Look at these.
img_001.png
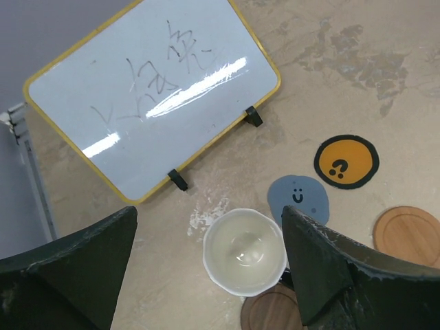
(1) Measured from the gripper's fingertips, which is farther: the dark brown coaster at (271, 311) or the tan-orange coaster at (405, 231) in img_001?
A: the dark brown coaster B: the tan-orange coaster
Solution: B
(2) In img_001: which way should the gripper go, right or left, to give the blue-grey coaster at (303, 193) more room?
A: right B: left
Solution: B
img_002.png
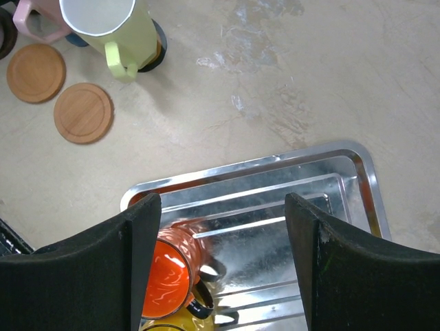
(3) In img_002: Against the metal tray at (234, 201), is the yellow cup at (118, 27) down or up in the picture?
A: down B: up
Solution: B
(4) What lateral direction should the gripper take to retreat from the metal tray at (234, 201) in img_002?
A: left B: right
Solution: A
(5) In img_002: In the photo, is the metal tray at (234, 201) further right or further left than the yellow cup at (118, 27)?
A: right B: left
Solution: A
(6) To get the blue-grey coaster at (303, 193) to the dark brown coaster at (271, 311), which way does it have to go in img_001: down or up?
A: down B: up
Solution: A
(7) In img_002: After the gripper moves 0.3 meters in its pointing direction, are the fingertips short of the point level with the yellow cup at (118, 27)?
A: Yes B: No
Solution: B
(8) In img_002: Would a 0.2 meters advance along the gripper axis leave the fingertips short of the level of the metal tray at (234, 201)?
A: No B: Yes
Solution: A
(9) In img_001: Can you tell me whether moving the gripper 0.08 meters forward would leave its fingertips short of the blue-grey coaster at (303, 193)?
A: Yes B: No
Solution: A
